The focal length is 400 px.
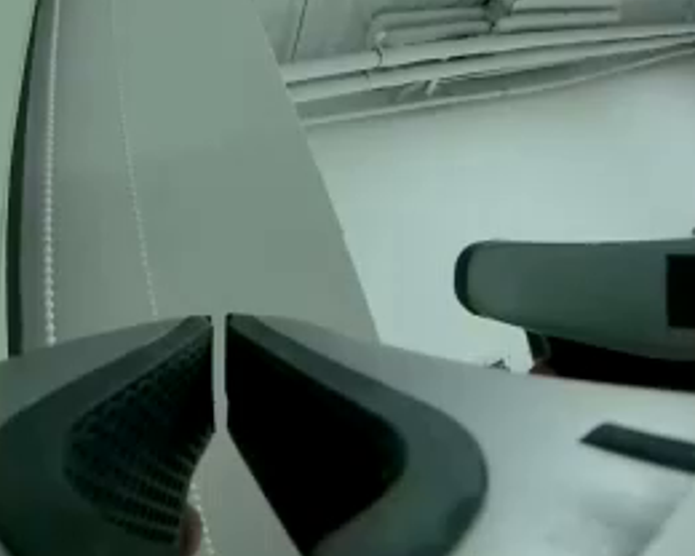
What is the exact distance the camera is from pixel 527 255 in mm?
143

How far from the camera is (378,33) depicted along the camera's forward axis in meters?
2.10

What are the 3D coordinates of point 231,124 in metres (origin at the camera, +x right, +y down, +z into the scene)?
(-0.088, -0.117, 0.289)

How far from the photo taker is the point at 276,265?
10.75 inches

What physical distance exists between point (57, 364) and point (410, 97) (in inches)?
109.12

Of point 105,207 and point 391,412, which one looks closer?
point 391,412

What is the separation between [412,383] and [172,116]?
280 millimetres

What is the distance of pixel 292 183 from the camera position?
29.1 cm

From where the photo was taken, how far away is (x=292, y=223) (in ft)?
0.93

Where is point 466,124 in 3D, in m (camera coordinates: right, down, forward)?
(0.840, -0.974, 2.651)

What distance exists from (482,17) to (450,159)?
95.1cm

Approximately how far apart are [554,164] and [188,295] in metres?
3.02

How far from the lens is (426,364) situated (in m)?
0.09

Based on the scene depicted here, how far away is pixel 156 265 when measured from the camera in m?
0.25

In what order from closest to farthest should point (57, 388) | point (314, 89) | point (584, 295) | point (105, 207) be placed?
point (57, 388) → point (584, 295) → point (105, 207) → point (314, 89)

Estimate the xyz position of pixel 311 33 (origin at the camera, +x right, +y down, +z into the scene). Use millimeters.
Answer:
(-146, -1378, 2033)

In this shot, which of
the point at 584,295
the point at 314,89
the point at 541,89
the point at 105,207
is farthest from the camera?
the point at 541,89

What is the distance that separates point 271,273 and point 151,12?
28.3 centimetres

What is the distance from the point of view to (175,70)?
0.942 feet

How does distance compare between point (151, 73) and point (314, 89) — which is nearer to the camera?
point (151, 73)

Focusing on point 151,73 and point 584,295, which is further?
point 151,73

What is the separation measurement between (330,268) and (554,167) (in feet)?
9.60

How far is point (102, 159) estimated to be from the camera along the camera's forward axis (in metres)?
0.25
